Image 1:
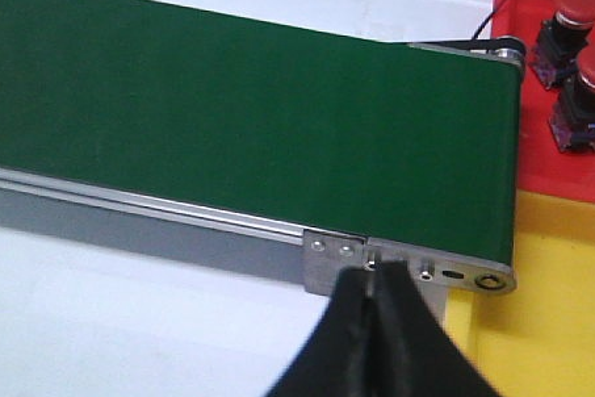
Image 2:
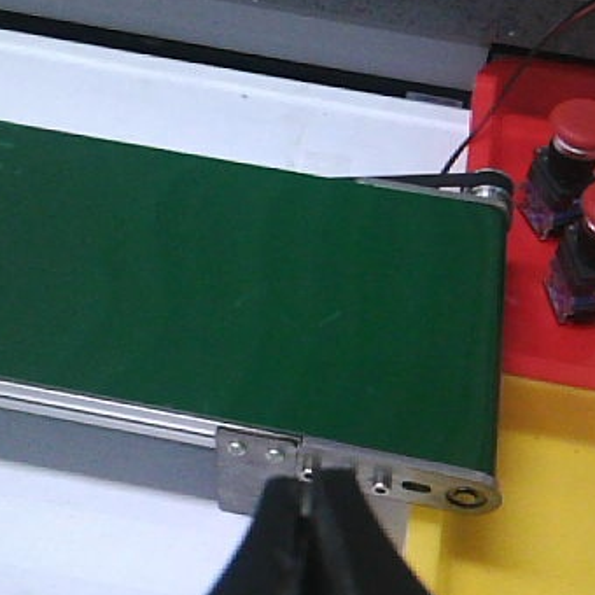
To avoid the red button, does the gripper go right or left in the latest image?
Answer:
Left.
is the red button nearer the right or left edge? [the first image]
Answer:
Right.
